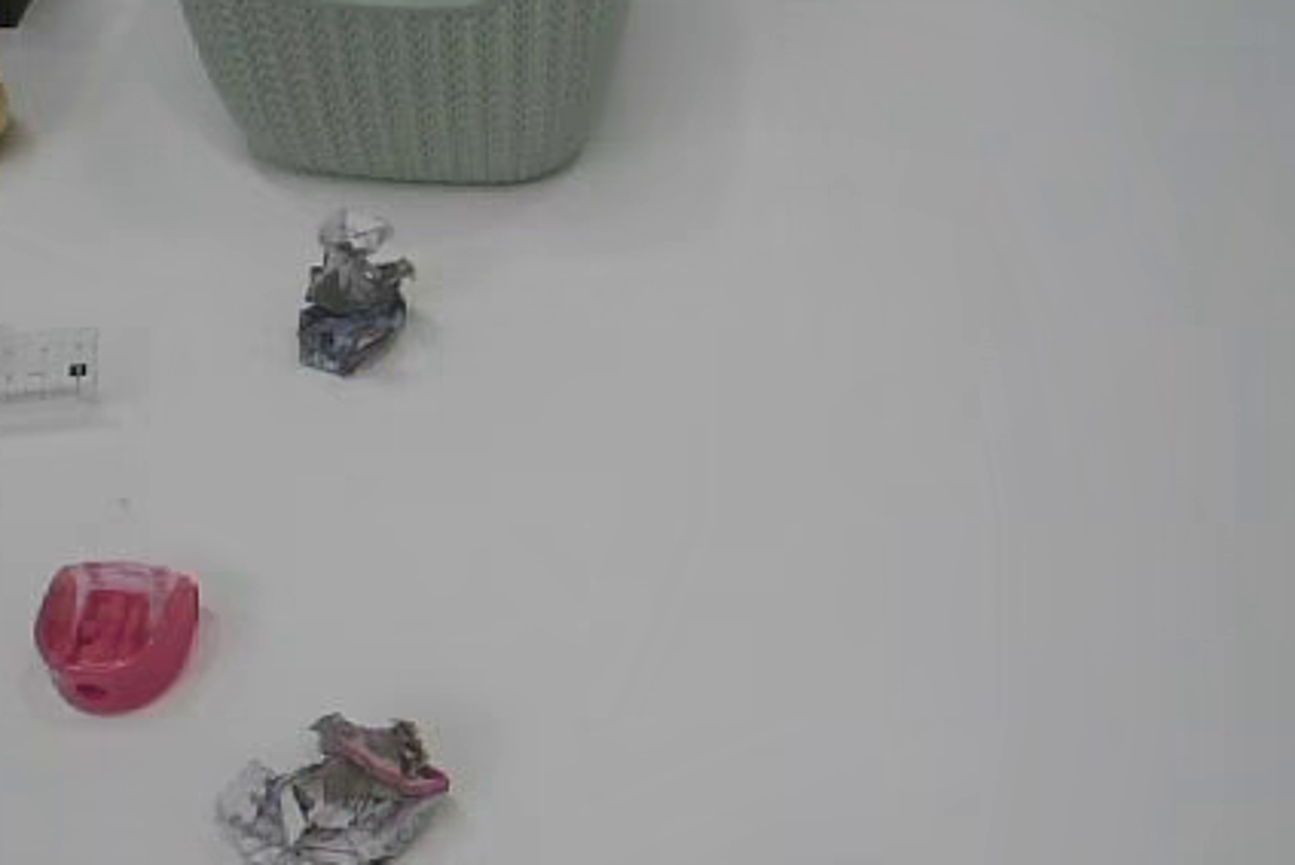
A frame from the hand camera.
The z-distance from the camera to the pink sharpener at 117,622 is 389 mm.
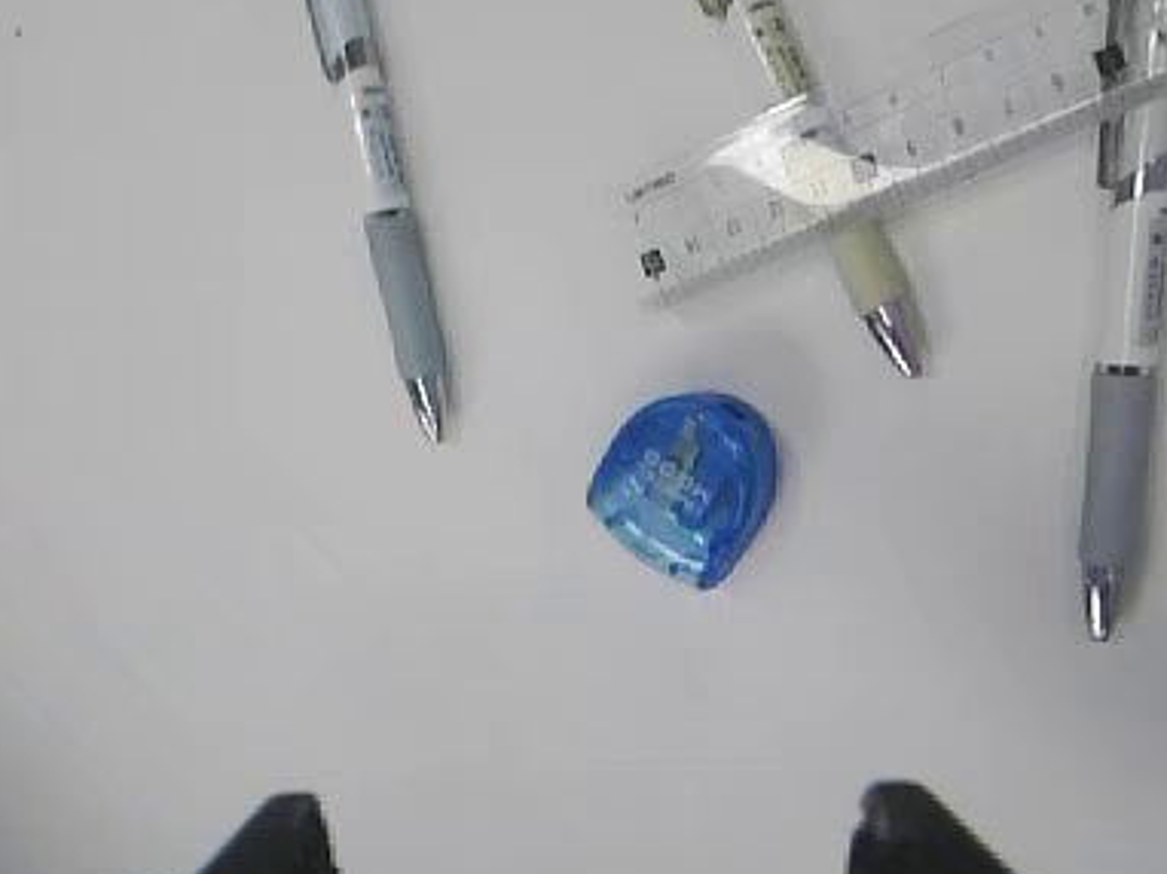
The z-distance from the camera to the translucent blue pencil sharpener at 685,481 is 329 mm.
